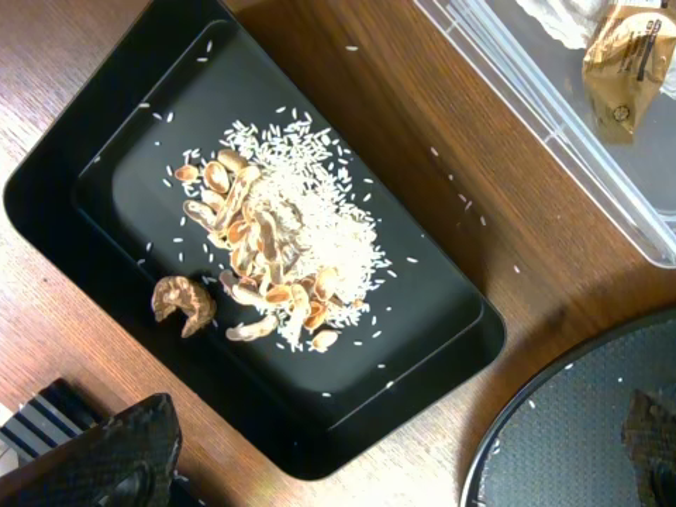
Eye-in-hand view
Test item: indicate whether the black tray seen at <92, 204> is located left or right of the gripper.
left
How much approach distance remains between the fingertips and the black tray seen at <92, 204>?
8.6 in
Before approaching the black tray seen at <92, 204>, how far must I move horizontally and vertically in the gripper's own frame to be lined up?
left by 8.3 in, down by 1.3 in
